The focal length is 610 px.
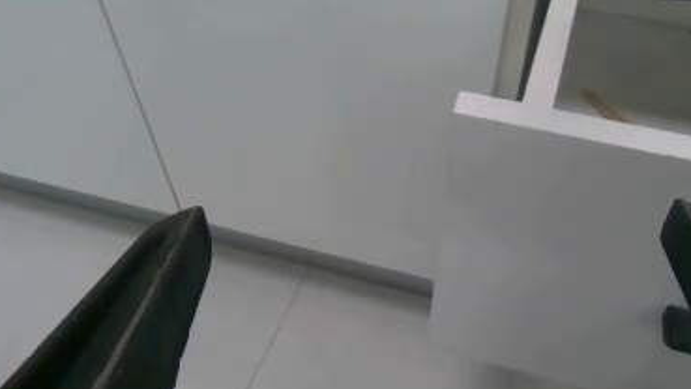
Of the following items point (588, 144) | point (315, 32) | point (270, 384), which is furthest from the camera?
point (270, 384)

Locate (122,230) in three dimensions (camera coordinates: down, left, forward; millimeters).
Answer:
(55, 318, 904)

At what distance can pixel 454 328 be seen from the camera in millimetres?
395

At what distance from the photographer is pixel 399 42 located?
524mm

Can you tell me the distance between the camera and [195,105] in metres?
0.654

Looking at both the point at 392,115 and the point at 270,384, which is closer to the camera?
the point at 392,115

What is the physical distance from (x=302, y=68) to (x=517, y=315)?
31.8 cm

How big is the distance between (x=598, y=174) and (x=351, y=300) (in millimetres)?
599

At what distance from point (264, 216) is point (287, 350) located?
187mm

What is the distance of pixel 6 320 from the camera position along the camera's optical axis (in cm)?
81.4

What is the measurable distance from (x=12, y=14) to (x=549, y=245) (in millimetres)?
591

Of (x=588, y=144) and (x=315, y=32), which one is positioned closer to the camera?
(x=588, y=144)

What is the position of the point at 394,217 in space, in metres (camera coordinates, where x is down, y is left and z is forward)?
(0.027, -0.055, 0.672)

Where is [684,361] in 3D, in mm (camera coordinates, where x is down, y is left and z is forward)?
(100, -204, 343)

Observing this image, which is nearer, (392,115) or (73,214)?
(392,115)

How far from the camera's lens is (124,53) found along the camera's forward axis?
63.8 centimetres

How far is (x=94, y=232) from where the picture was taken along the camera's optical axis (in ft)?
2.957

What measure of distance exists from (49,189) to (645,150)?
871mm

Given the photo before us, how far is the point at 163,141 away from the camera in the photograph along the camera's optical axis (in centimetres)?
71.0

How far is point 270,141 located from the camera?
0.654 meters

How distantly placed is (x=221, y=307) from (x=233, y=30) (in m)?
0.403

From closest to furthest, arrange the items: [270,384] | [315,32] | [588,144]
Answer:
1. [588,144]
2. [315,32]
3. [270,384]

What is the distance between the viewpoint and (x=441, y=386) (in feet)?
2.470
